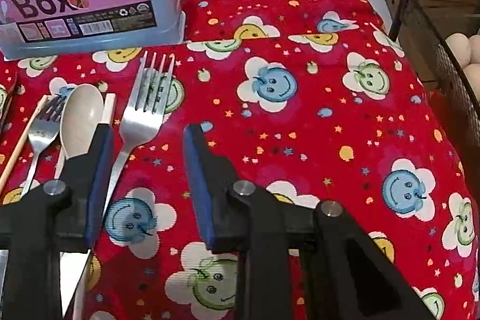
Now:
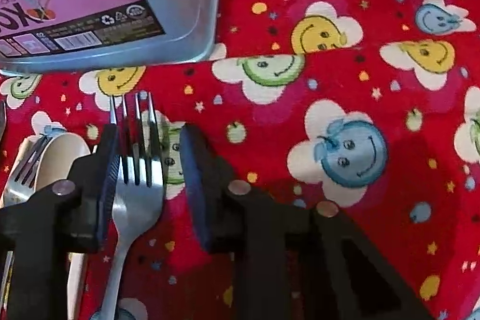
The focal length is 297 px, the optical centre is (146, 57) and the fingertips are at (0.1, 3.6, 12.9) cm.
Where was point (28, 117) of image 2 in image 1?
[46, 82]
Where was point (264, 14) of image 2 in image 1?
[216, 24]
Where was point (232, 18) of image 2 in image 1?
[195, 27]
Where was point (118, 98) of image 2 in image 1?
[124, 63]
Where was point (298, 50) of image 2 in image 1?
[238, 39]
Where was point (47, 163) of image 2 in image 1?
[71, 104]
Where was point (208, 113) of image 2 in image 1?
[184, 65]
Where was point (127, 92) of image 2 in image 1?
[130, 59]
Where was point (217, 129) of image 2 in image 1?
[191, 74]
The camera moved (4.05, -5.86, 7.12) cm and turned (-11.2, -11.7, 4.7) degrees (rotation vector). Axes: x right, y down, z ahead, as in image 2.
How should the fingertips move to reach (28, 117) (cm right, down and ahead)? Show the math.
In image 1: (46, 82)
Lens distortion: small
With the camera's turn undone = (46, 82) rotated by (11.2, 11.7, -4.7) degrees = (110, 29)
Shift in y = 29 - 117 = -88 px
Pixels from centre = 29 - 57 = -28 px
Depth = (focal length * move down - pixels from centre * move ahead) / shift = (297 * (-5.86) - (-28) * 7.12) / (-88) = (-1740.42 - (-199.36)) / (-88) = -1541.06 / (-88) = 17.5 cm
Right of the camera ≈ -7.5 cm
Down from the camera ≈ 3.8 cm
Offset = (right, down, depth) - fingertips = (-7.5, 3.8, 17.5) - (0.1, 3.6, 12.9) = (-7.6, 0.2, 4.6) cm
Between the fingers? no
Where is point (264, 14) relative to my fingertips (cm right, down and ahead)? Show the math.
In image 1: (216, 24)
Lens distortion: small
With the camera's turn undone = (216, 24) rotated by (11.2, 11.7, -4.7) degrees = (283, -51)
Shift in y = -51 - 14 = -65 px
Pixels from centre = -51 - 57 = -108 px
Depth = (focal length * move down - pixels from centre * move ahead) / shift = (297 * (-5.86) - (-108) * 7.12) / (-65) = (-1740.42 - (-768.96)) / (-65) = -971.46 / (-65) = 14.9 cm
Right of the camera ≈ 6.3 cm
Down from the camera ≈ -2.3 cm
Offset = (right, down, depth) - fingertips = (6.3, -2.3, 14.9) - (0.1, 3.6, 12.9) = (6.2, -5.9, 2.0) cm
Between the fingers? no
